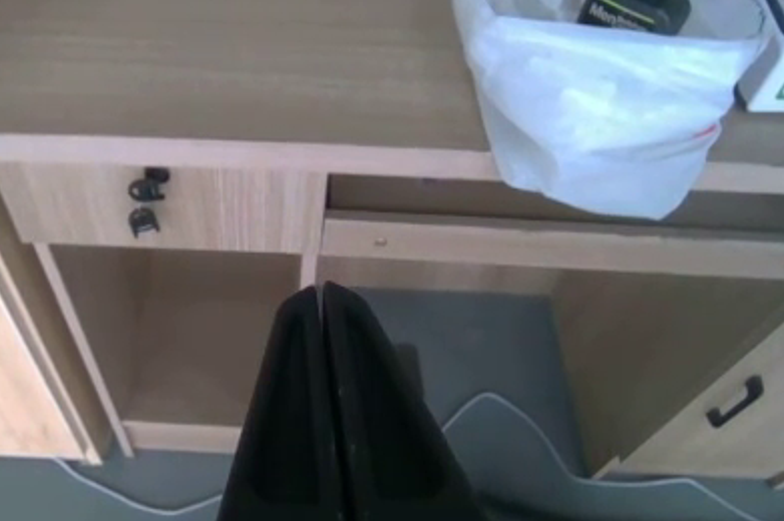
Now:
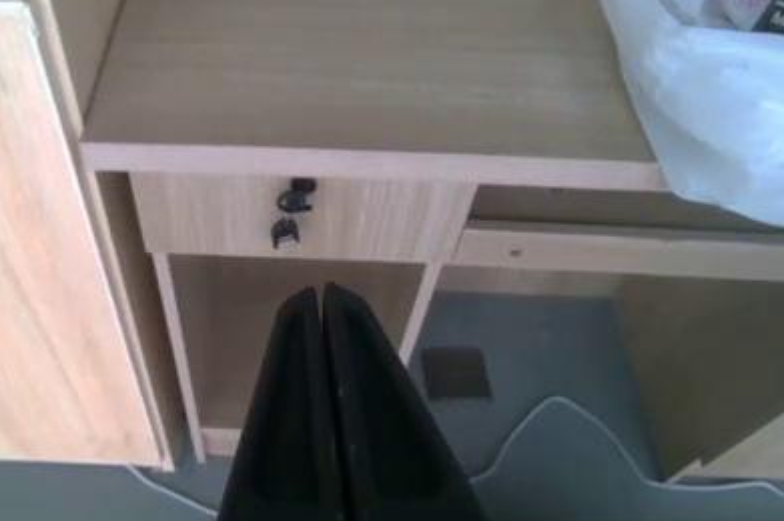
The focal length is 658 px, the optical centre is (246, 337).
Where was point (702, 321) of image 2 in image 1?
[621, 317]
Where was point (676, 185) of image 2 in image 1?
[505, 173]
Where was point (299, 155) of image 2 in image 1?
[146, 144]
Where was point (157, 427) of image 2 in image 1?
[73, 420]
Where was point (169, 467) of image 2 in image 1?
[95, 461]
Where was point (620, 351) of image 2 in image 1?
[554, 349]
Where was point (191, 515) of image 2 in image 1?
[116, 509]
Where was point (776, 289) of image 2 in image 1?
[681, 284]
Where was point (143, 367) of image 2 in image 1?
[42, 358]
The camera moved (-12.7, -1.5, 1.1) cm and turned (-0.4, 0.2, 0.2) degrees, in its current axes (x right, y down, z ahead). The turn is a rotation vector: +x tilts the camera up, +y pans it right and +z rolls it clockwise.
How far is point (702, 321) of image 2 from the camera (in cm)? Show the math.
In image 1: (621, 317)
Lens distortion: too large to triangulate
Depth by eye ~ 101.7 cm
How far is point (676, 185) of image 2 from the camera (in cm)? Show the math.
In image 1: (505, 173)
Lens distortion: small
Corrected for the turn = (505, 173) rotated by (0.4, -0.2, -0.2) degrees = (502, 167)
Disparity in x = 502 - 676 = -174 px
Pixels from centre = 502 - 246 = 256 px
Depth = (focal length * move right - pixels from centre * move ahead) / disparity = (658 * (-12.7) - 256 * 1.1) / (-174) = (-8356.6 - 281.6) / (-174) = -8638.2 / (-174) = 49.6 cm
